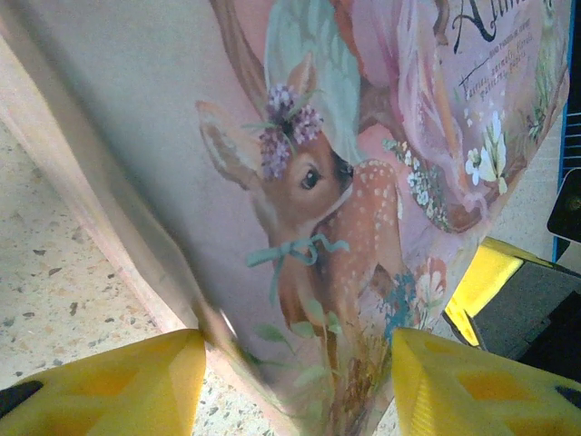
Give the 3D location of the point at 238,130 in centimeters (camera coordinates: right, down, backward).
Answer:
(-1.0, -1.6, -6.6)

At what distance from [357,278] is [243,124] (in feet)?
0.14

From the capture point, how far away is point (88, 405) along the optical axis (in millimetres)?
58

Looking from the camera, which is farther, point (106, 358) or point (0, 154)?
point (0, 154)

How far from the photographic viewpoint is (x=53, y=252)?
0.11 meters

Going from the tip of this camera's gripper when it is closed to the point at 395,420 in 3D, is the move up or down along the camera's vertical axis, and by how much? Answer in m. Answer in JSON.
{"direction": "down", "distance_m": 0.115}

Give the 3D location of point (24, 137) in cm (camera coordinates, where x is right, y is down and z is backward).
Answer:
(-7.3, -2.2, -9.6)

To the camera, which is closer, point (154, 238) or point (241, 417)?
point (154, 238)

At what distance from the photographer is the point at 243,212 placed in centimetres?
6.7

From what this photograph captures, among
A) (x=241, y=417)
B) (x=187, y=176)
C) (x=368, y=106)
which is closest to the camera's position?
(x=187, y=176)

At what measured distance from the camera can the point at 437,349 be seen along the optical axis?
0.08 metres

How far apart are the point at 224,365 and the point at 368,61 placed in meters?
0.08

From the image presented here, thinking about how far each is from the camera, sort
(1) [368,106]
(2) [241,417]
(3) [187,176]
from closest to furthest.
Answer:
(3) [187,176], (1) [368,106], (2) [241,417]

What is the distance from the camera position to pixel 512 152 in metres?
0.14

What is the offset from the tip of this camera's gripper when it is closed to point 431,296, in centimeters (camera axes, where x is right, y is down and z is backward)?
(4.0, -1.1, -1.1)

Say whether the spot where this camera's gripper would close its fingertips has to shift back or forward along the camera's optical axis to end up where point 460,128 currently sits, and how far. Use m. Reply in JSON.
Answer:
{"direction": "forward", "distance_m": 0.019}

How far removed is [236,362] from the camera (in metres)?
0.08

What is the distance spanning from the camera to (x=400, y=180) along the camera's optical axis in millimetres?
93

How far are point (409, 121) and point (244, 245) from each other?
58 mm

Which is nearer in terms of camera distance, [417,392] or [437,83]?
[417,392]

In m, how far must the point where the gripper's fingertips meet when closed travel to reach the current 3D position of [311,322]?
0.02

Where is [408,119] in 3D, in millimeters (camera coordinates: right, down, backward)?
(32, -26, -95)

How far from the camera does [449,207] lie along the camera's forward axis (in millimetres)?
108

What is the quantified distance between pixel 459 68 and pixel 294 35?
6.8 cm

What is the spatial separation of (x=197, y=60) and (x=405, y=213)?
6.3 cm

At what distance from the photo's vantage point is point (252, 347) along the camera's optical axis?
0.235 ft

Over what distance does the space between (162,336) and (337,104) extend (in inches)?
2.65
